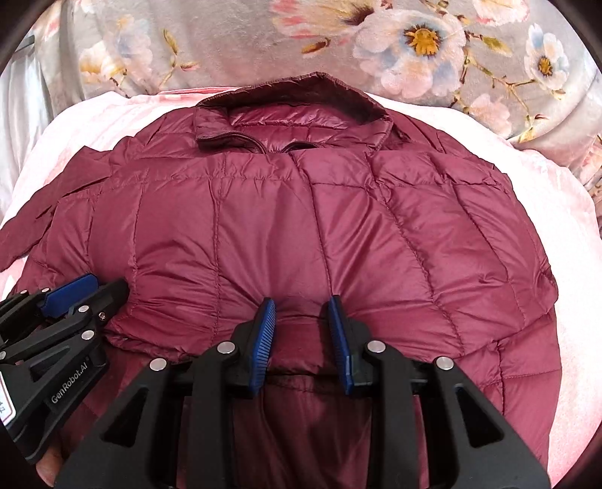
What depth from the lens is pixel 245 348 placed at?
0.076 m

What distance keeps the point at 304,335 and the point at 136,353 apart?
98 mm

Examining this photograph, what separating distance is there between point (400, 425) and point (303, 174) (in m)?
0.151

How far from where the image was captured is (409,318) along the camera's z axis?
0.324 feet

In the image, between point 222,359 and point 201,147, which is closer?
point 222,359

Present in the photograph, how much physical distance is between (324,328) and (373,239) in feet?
0.201

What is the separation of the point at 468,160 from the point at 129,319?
328 mm

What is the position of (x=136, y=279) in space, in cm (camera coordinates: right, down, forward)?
(-10.5, 2.3, 11.8)

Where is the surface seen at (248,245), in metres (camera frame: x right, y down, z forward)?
(-0.030, 0.001, 0.132)

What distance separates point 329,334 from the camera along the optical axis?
0.102m

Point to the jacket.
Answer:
(525, 357)

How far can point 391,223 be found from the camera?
14.2 cm

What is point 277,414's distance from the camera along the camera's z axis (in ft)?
0.252

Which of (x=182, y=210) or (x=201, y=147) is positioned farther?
(x=201, y=147)

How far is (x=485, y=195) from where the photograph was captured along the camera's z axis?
5.70 inches

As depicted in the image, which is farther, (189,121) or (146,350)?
(189,121)

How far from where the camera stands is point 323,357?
0.091 metres

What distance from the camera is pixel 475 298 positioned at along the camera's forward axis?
10.2 centimetres
